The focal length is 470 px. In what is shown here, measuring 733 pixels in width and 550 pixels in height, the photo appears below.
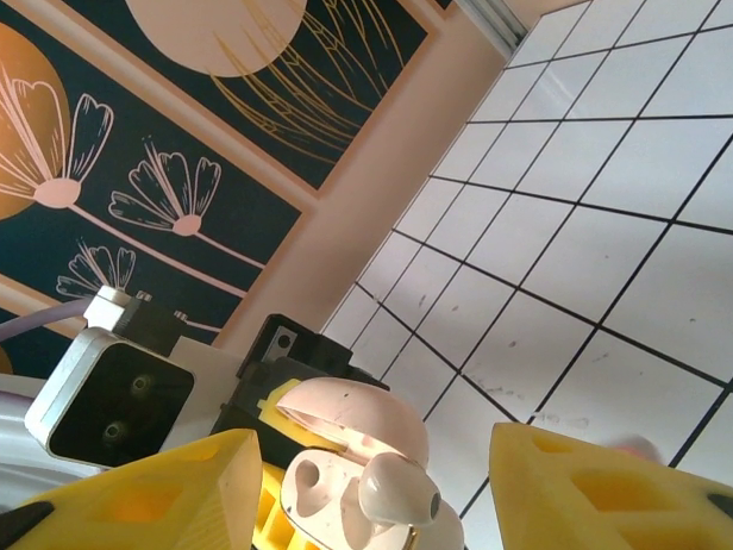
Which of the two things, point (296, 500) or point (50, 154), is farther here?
point (50, 154)

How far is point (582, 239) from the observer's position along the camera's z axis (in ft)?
1.410

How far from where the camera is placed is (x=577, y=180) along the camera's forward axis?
1.557 feet

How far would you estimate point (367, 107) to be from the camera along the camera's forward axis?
0.750 meters

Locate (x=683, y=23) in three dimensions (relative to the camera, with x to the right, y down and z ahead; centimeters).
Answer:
(32.0, -25.4, 47.4)

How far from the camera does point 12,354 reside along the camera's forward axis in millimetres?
677

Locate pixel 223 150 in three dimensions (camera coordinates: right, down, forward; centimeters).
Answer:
(-21.3, -18.4, 69.4)

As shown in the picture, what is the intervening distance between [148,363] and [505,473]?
0.136 meters

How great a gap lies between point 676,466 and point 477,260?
289 millimetres

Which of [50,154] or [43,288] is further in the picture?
[43,288]

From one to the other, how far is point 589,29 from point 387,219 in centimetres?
39.1

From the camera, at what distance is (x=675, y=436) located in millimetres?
290

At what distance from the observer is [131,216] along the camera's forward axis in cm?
67.3

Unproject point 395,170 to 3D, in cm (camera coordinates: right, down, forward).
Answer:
(4.9, -17.5, 79.0)

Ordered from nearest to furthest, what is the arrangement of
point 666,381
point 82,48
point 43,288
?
point 666,381 → point 82,48 → point 43,288

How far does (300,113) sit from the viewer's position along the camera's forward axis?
2.355 feet

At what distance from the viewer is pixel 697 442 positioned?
280mm

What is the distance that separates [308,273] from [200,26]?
0.391 meters

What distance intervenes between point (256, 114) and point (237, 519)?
69.3 centimetres

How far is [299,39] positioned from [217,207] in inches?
10.89

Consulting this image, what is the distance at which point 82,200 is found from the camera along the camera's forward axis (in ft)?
2.118

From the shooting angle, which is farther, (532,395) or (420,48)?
(420,48)

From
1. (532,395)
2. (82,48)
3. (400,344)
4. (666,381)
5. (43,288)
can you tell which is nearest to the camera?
(666,381)
